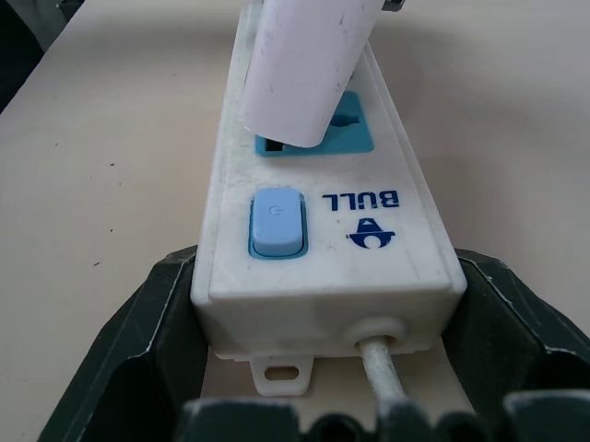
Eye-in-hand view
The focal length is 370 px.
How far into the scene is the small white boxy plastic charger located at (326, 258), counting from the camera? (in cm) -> It's about 7.6 centimetres away.
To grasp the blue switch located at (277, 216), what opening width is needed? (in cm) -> About 1.1 centimetres.
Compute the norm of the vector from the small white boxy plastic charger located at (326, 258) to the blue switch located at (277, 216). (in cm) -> About 1.4 centimetres.
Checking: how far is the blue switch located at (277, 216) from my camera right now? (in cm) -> Estimated at 7.9 centimetres.
